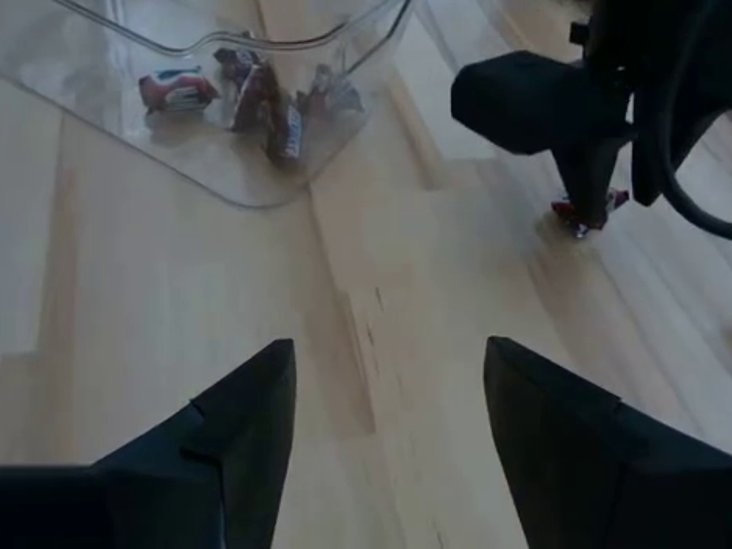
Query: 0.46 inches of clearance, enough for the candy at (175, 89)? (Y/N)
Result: N
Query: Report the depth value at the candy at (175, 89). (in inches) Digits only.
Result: 12
